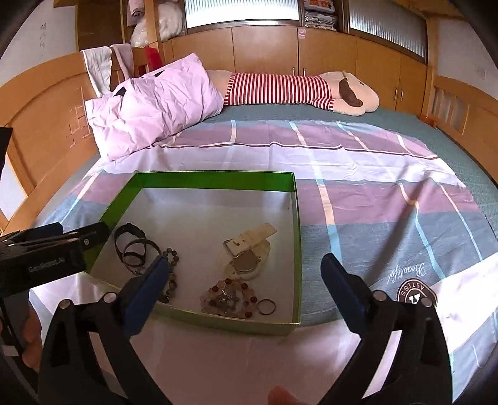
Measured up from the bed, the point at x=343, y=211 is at 0.0 inches.
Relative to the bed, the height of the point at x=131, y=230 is 0.8 inches.
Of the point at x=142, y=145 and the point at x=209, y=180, the point at x=209, y=180 is higher.
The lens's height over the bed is 9.0 inches.
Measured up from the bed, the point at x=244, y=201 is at 0.6 inches.
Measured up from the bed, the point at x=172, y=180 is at 2.2 inches.
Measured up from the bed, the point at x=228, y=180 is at 2.3 inches.
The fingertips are 4.5 inches off the bed.
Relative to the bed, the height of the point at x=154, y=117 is 3.6 inches.
